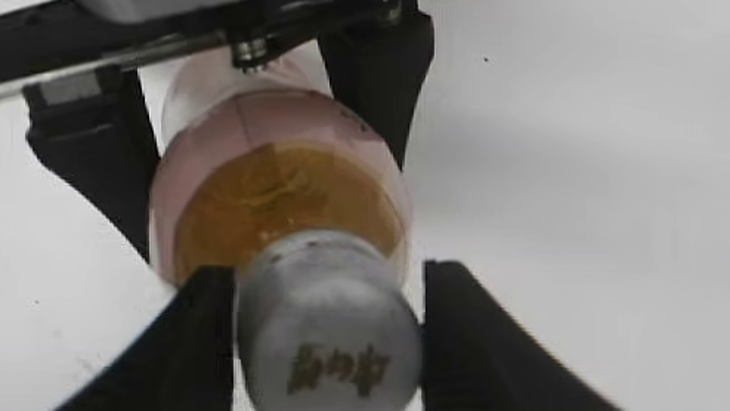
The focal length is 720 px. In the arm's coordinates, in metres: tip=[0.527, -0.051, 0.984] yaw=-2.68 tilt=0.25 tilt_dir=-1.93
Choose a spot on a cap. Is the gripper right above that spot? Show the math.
Cap: pixel (330, 342)
Where the gripper would land: (330, 318)
Gap right in the picture ≈ -0.002 m
Gap up in the picture ≈ 0.002 m
Picture right, in the arm's axes = (cos(yaw), sin(yaw)) = (cos(-2.68), sin(-2.68)) = (-0.895, -0.445)
Picture up, in the arm's axes = (-sin(yaw), cos(yaw)) = (0.445, -0.895)
Move = gap right * picture right + gap up * picture up = -0.002 * (-0.895, -0.445) + 0.002 * (0.445, -0.895) = (0.003, -0.001) m
Goal = tip + move = (0.527, -0.051) + (0.003, -0.001) = (0.530, -0.052) m
Length of the move = sqrt(0.003^2 + (-0.001)^2) = 0.003 m
Lined up (within 0.02 m)? 0.003 < 0.02, so yes
